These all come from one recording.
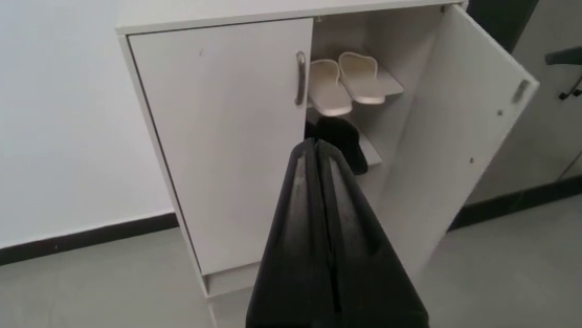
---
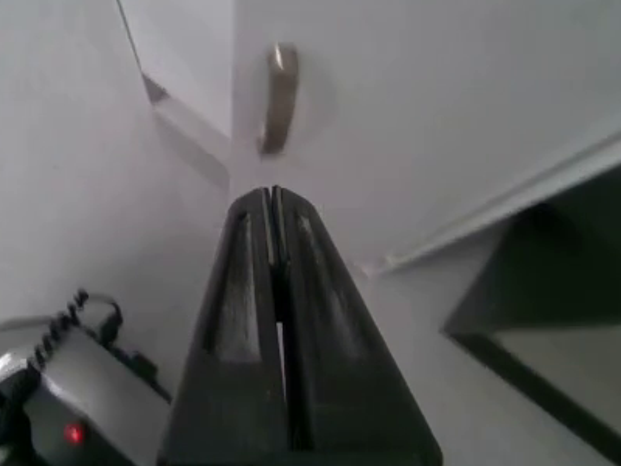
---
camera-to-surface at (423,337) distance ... 937 mm
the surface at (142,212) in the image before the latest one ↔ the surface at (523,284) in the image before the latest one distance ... 1161 mm
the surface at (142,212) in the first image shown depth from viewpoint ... 996 mm
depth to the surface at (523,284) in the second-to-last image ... 1039 mm
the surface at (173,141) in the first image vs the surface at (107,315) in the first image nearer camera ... the surface at (173,141) in the first image
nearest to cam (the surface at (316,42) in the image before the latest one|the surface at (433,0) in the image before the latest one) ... the surface at (433,0) in the image before the latest one
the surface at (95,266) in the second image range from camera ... 889 mm
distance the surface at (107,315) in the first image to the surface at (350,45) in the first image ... 927 mm
